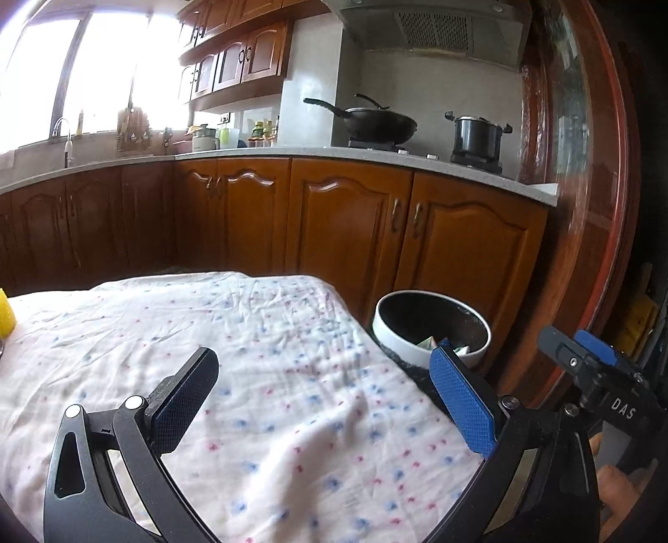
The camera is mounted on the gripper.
(1) Find the distance between the surface at (154, 241) and the camera. Measure in m. Format: JSON
Solution: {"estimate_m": 1.328}
(2) So which is further, the surface at (393, 427) or the surface at (304, 294)? Format: JSON
Solution: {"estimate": "surface at (304, 294)"}
(3) I'd like the distance from the camera to the surface at (490, 397). Measure in m. Format: JSON
Solution: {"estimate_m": 0.065}
(4) Camera-to-surface at (232, 419) range (m)? Format: JSON
Solution: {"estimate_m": 0.213}
(5) Which lies at the greater depth: the surface at (290, 481) or the surface at (120, 153)? Format: JSON
Solution: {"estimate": "surface at (120, 153)"}
(6) Next, the distance between the surface at (290, 481) and the surface at (393, 427). Measure in m. Format: JSON
Solution: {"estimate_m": 0.116}
